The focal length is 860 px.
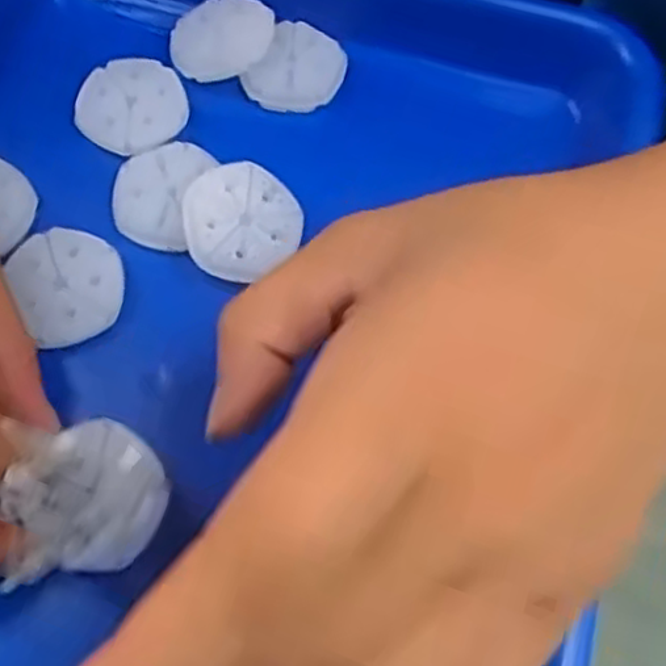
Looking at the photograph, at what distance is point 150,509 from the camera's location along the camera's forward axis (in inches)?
9.22

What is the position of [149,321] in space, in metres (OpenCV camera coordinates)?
(-0.058, -0.004, 0.265)

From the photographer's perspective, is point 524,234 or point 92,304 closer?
point 524,234

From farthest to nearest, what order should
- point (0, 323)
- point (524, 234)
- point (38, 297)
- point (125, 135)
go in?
point (125, 135), point (38, 297), point (0, 323), point (524, 234)

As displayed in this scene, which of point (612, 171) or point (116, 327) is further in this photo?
point (116, 327)

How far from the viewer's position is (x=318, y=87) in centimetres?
29.9

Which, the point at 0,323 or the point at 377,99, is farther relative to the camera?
the point at 377,99

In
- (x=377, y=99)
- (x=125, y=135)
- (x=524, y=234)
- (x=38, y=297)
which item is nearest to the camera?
(x=524, y=234)

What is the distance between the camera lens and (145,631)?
0.499ft

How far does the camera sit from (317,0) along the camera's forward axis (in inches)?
12.63

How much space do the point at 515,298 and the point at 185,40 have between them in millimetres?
180

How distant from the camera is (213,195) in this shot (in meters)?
0.266

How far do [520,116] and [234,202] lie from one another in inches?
4.31

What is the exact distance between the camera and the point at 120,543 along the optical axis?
9.13 inches

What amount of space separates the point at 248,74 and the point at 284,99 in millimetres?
15

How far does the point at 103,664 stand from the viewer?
151mm

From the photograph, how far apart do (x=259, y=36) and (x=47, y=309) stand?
0.123 meters

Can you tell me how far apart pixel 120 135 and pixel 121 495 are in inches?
4.79

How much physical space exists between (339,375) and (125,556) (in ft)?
0.319

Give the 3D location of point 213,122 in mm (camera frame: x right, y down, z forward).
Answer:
(-42, -75, 298)

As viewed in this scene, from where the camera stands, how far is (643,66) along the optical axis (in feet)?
0.953

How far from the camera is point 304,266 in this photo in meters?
0.209

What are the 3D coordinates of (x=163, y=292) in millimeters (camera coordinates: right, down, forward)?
(-54, -13, 269)
